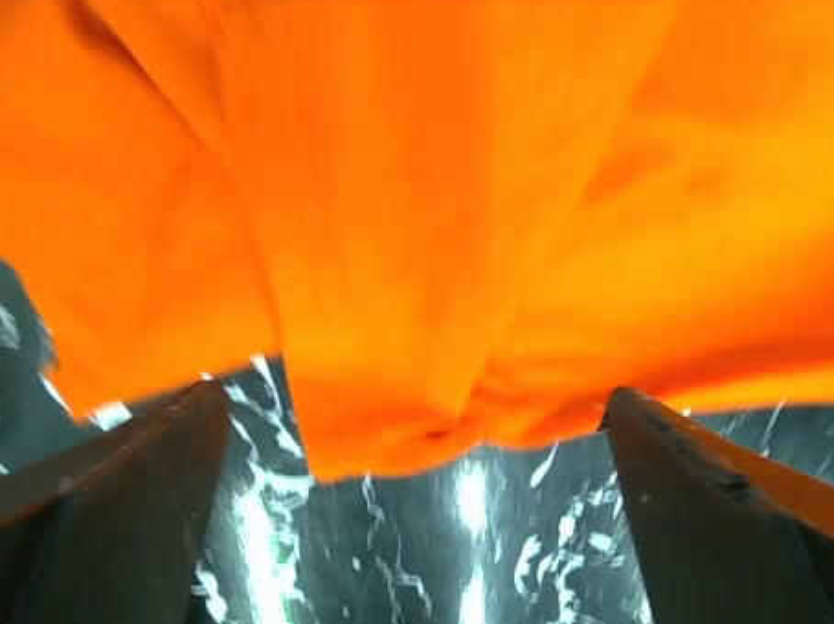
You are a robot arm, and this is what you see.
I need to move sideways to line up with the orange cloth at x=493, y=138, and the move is 2 centimeters to the right.
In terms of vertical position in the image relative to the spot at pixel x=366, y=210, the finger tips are further down.
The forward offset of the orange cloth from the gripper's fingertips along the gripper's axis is 9 centimeters.
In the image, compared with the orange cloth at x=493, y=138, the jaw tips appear lower.
